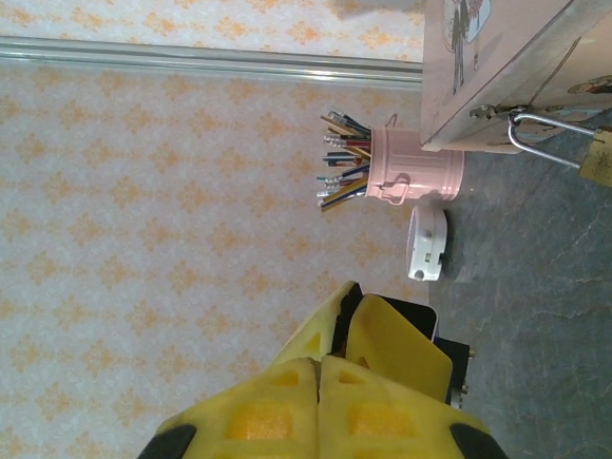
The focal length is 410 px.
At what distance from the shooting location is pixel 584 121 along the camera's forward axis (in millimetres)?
265

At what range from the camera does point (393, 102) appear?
76.8cm

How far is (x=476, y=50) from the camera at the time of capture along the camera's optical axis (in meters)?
0.240

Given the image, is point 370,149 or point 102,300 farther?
point 102,300

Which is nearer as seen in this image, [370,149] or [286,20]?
[370,149]

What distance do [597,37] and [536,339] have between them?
0.228 metres

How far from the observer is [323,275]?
71.7 centimetres

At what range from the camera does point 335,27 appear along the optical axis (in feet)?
2.244

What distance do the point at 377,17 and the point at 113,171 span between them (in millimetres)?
533

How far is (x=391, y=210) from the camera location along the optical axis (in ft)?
2.399

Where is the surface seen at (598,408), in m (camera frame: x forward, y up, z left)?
(0.239, -0.107, -0.175)

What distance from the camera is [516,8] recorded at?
0.190m

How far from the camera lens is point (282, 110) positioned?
772 mm

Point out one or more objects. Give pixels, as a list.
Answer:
- shackle [550,142]

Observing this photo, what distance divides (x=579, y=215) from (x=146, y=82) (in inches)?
30.12

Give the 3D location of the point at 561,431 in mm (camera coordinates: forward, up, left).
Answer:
(274, -137, -174)

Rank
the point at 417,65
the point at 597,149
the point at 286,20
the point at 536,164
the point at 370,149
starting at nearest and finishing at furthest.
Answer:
1. the point at 597,149
2. the point at 536,164
3. the point at 370,149
4. the point at 286,20
5. the point at 417,65

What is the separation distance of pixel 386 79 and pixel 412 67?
0.171 ft
